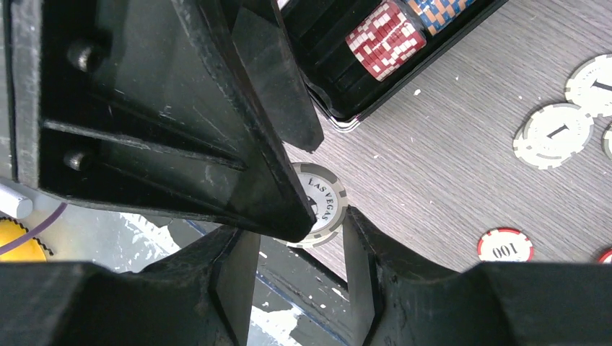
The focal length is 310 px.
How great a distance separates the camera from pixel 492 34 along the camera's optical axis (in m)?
0.214

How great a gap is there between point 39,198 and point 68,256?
101mm

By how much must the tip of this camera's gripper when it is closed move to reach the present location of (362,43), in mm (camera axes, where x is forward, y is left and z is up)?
(52, -39, 101)

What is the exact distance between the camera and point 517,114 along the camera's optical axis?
0.224m

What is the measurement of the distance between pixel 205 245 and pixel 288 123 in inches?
3.27

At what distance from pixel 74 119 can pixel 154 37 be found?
0.027m

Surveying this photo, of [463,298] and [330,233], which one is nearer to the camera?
[463,298]

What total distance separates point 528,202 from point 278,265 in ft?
0.807

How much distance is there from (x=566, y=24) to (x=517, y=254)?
0.172 meters

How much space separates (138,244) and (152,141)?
1.319 ft

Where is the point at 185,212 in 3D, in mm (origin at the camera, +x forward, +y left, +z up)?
(96, 37, -12)

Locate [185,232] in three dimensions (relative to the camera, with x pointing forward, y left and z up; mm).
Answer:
(379, 149, -71)

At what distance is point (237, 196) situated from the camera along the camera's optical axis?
3.90 inches

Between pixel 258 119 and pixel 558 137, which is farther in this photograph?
pixel 558 137

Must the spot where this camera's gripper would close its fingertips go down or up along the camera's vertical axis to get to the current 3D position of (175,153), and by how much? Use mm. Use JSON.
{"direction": "up", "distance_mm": 22}

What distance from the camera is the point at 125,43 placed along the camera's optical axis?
7.3 centimetres

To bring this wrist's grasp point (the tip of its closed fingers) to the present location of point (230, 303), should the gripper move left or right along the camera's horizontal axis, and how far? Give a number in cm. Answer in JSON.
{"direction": "left", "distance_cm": 1.7}

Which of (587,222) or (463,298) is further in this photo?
(587,222)

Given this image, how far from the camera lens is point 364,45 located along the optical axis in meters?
0.201

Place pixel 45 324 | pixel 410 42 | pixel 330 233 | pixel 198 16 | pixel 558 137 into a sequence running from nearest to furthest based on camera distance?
pixel 45 324 → pixel 198 16 → pixel 330 233 → pixel 410 42 → pixel 558 137

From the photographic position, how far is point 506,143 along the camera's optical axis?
9.18 inches

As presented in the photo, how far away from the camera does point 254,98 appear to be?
8.2 cm

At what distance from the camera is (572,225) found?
0.236 metres

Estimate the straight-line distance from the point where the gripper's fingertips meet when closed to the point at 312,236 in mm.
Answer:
14

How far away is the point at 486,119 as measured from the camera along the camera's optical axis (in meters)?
0.233

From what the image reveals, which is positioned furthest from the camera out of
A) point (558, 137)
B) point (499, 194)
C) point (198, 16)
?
point (499, 194)

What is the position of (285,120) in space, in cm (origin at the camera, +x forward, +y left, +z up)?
(15.6, 1.1, 2.7)
